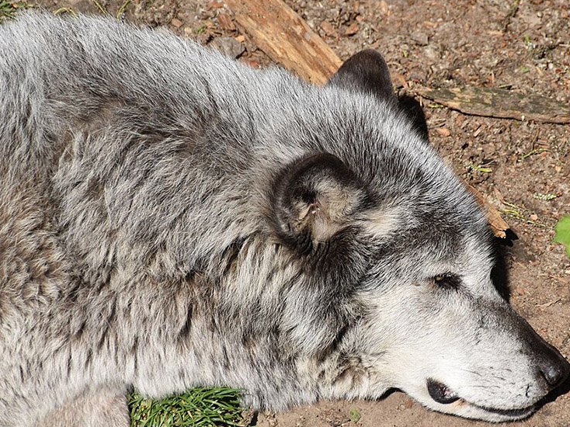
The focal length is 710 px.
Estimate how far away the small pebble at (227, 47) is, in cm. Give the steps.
Endpoints: (214, 38), (242, 55)
Physical span ≈ 28.2 cm
Span in the image = sqrt((242 - 214)^2 + (55 - 38)^2) = 33 px
Depth = focal length * physical span / span in the image = 710 * 28.2 / 33 = 606.7 cm
